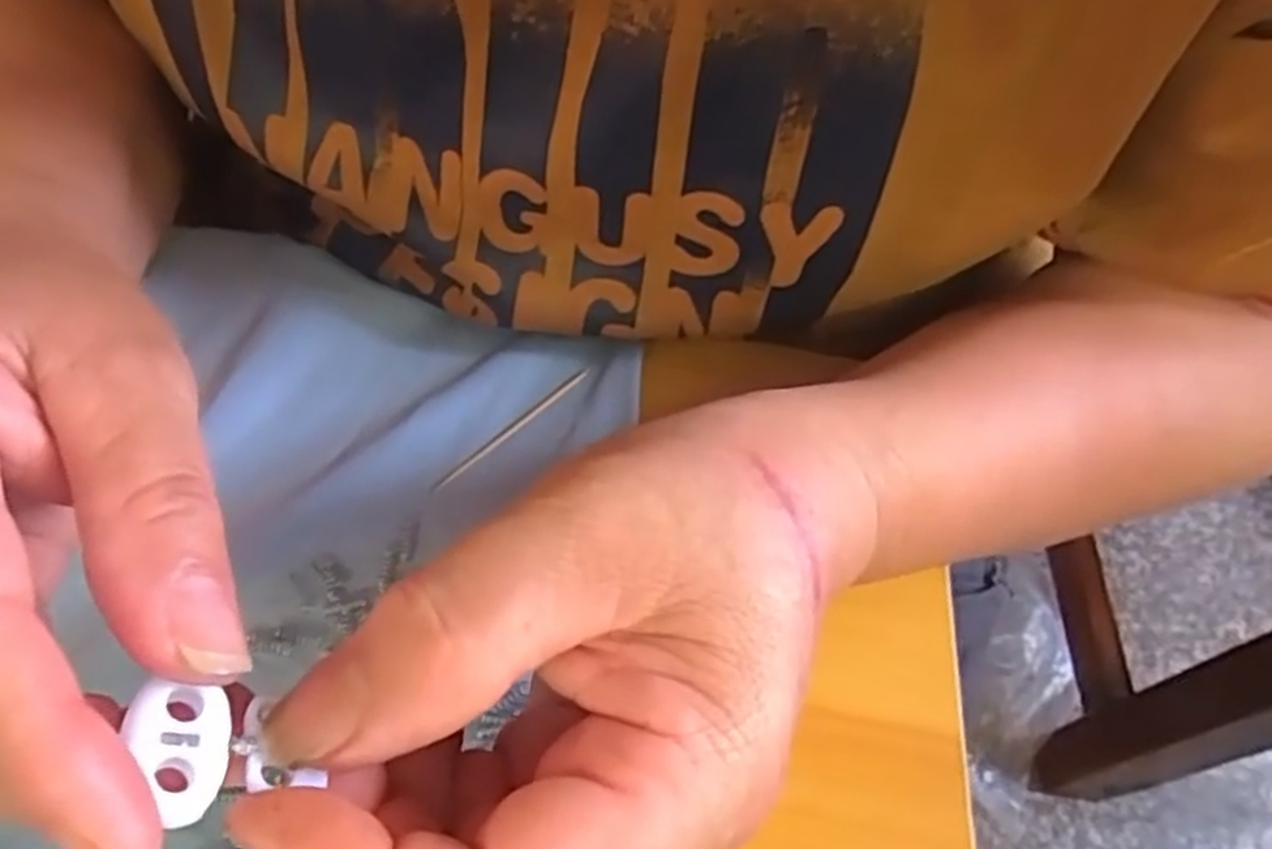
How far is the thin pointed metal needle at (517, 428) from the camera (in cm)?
26.1
